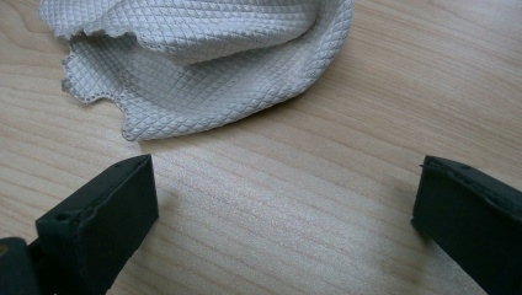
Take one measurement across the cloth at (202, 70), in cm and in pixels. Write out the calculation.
Actual size ~ 11.3 cm
Edges: (64, 70), (324, 70)
Size in pixels = 324 - 64 = 260 px
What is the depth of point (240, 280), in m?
0.088
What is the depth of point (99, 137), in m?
0.111
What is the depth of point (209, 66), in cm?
11.5
